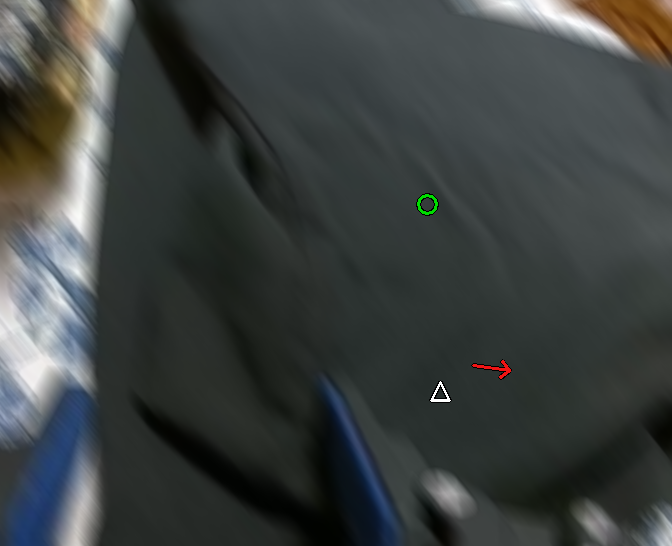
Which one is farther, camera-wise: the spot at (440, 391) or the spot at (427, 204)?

the spot at (427, 204)

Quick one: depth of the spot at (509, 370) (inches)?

6.0 inches

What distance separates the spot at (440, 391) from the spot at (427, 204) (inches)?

2.9 inches

